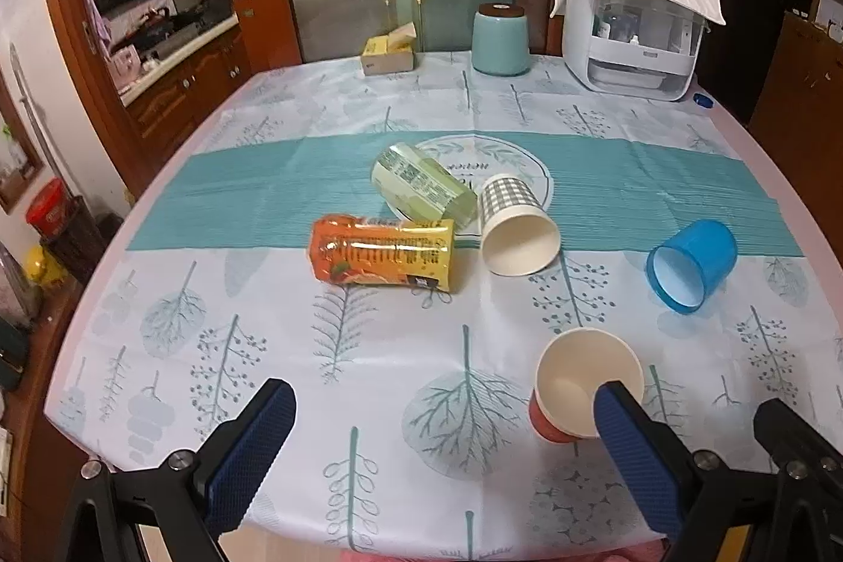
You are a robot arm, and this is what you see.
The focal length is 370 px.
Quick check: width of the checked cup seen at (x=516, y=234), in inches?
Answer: 2.6
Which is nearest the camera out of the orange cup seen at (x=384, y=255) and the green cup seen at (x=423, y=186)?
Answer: orange cup
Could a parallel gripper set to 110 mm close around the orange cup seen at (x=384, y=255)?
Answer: yes
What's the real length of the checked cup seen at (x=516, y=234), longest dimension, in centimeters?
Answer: 9.7
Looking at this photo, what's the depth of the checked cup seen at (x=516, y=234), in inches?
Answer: 12.8
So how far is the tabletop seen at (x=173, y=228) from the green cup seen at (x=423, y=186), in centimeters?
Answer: 36.8
